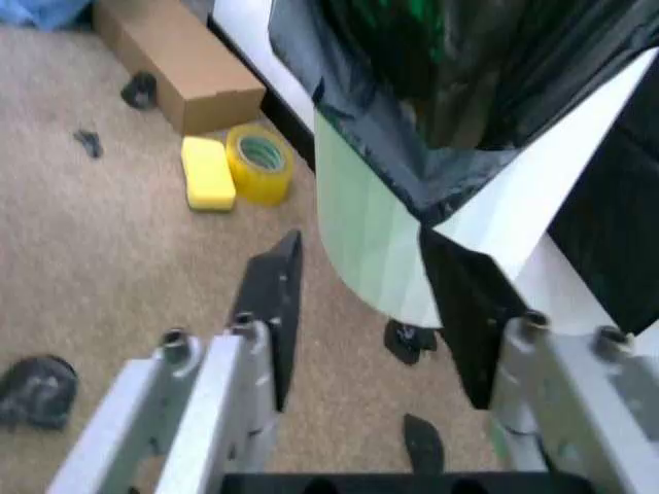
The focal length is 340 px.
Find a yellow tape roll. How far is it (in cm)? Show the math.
Pixel: (259, 156)
Edges: (230, 164), (292, 164)
Span in pixels = 292 − 230 = 62 px
True span ≈ 11.4 cm
Distance from the camera = focal length × true span ÷ span in pixels = 340 × 11.4 ÷ 62 = 62.5 cm
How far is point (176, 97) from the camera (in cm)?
56.0
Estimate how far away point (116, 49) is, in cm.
62.2
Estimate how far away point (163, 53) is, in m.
0.600
